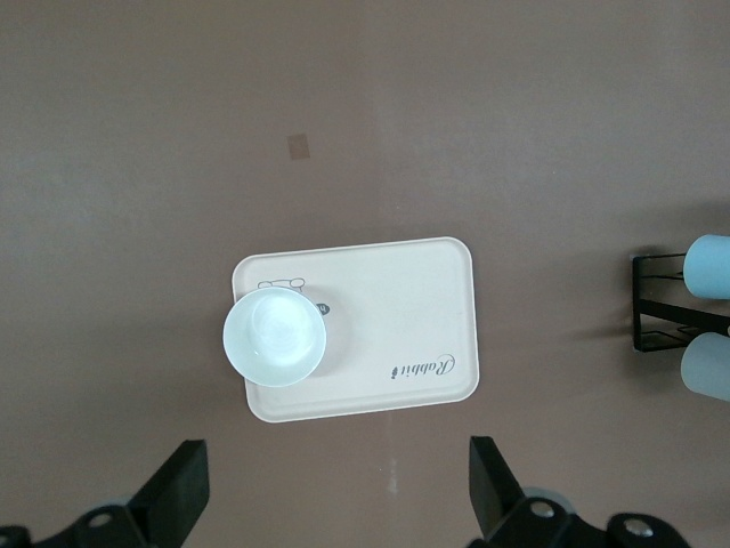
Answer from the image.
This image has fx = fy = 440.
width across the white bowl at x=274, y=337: 12.0 centimetres
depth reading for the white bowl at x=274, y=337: 55.7 centimetres
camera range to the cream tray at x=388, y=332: 58.2 centimetres
